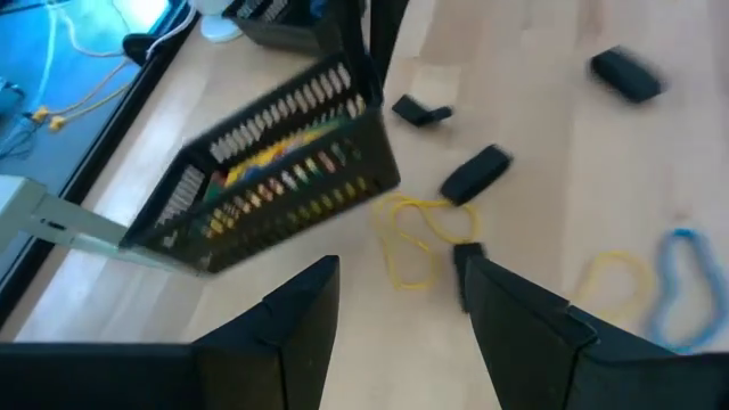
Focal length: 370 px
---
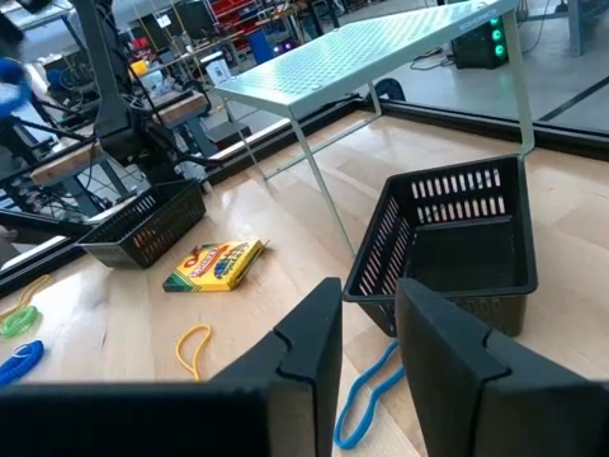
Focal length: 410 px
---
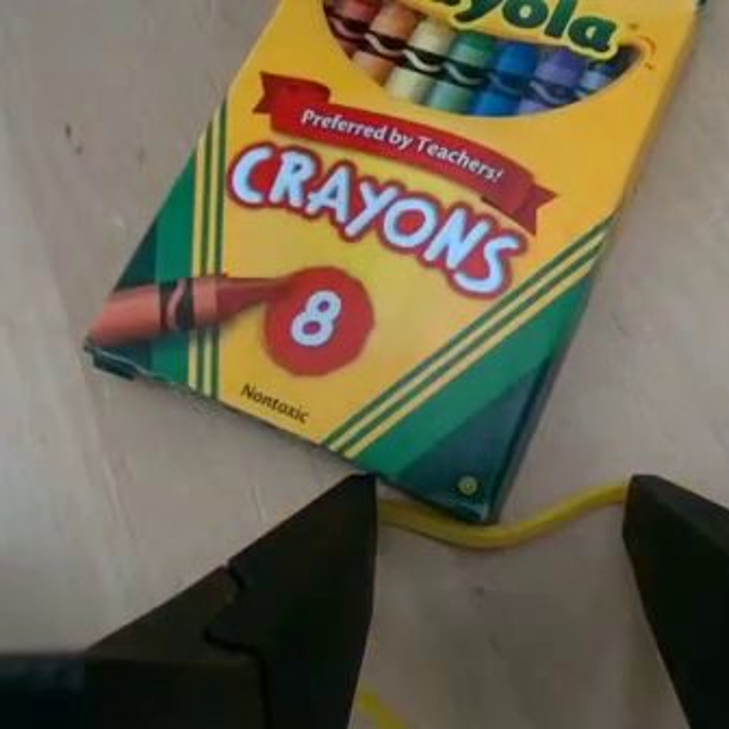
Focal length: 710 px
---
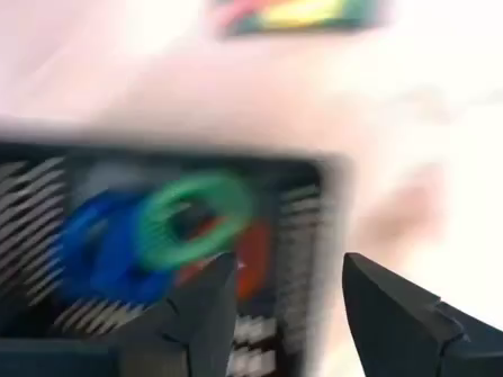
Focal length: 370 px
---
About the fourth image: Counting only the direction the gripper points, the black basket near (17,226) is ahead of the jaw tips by 8 cm.
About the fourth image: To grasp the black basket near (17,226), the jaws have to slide left.
